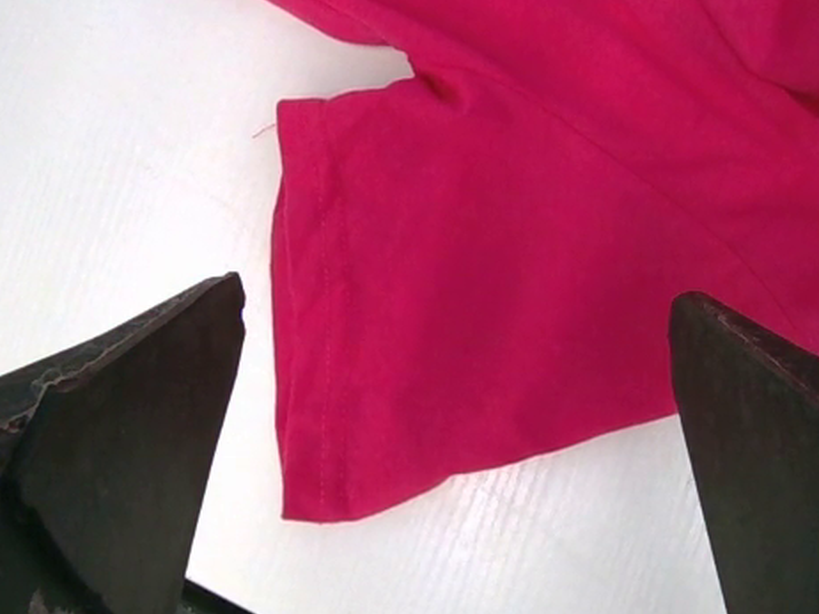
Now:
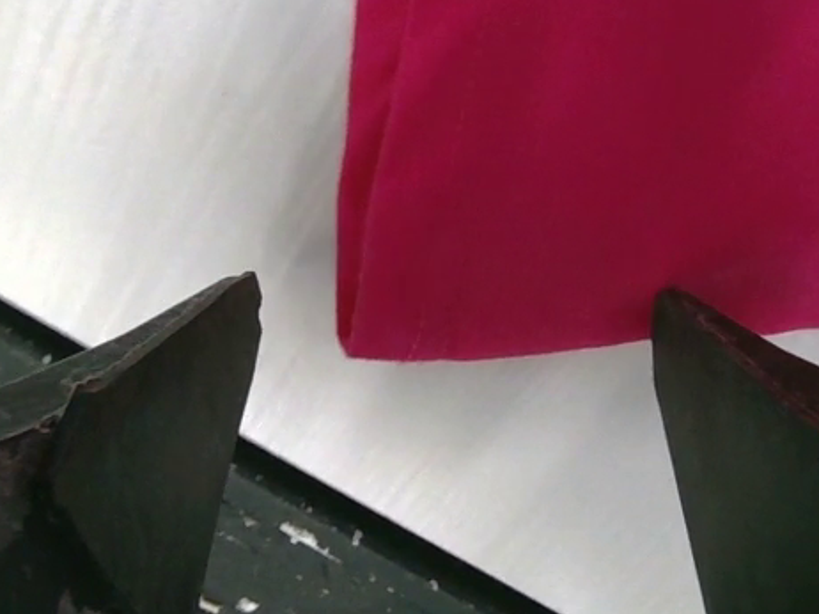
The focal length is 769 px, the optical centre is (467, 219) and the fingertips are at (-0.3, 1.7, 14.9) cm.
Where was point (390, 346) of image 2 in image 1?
[315, 514]
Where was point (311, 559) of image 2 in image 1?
out of view
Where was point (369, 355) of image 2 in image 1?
[295, 518]
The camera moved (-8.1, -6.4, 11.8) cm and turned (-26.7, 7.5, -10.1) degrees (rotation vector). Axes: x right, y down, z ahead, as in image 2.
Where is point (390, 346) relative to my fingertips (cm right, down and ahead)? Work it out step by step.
In image 1: (315, 514)
Lens distortion: small
Without the rotation = (315, 514) rotated by (26.7, -7.5, 10.1) degrees = (200, 108)
Parallax in y = 108 − 346 = -238 px
Pixels from centre = 108 − 219 = -111 px
Depth = (focal length × move down − pixels from centre × move ahead) / parallax = (769 × (-6.4) − (-111) × 11.8) / (-238) = (-4921.6 − (-1309.8)) / (-238) = -3611.8 / (-238) = 15.2 cm
Right of the camera = (x − centre x) × depth / focal length = (390 − 467) × 15.2 / 769 = -1.5 cm
Down from the camera = (y − centre y) × depth / focal length = (346 − 219) × 15.2 / 769 = 2.5 cm
From the fingertips = (right, down, depth) − fingertips = (-1.5, 2.5, 15.2) − (-0.3, 1.7, 14.9) = (-1.2, 0.8, 0.3) cm
Between the fingers? yes
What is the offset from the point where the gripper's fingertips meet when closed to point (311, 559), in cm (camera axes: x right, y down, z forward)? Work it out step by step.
In image 1: out of view, so can't triangulate
Estimated depth ≈ 18.8 cm
Right of the camera = (x − centre x) × depth / focal length = (311 − 467) × 18.8 / 769 = -3.8 cm
Down from the camera = (y − centre y) × depth / focal length = (559 − 219) × 18.8 / 769 = 8.3 cm
From the fingertips = (right, down, depth) − fingertips = (-3.8, 8.3, 18.8) − (-0.3, 1.7, 14.9) = (-3.5, 6.6, 3.9) cm
Between the fingers? no
